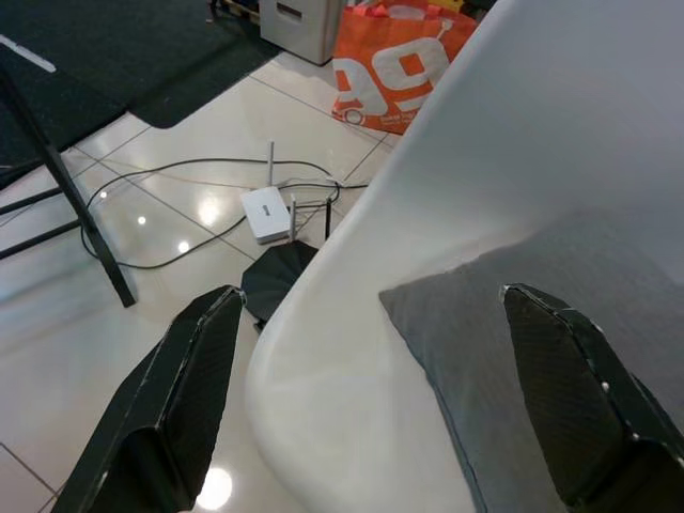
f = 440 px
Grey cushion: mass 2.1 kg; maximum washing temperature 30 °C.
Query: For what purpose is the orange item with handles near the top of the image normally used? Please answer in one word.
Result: Carrying
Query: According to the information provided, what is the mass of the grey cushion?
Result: 2.1 kg
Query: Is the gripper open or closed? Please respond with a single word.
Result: Open
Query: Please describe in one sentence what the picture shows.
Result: Two dark gripper fingers are positioned above a smooth white curved surface with a grey cushion on it, while a white device with antennas, a black cable and an orange bag rest on the glossy tiled floor beyond.
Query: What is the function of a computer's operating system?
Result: It manages the computer's hardware and provides services for running programs.
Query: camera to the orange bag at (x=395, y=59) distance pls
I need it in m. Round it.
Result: 1.06
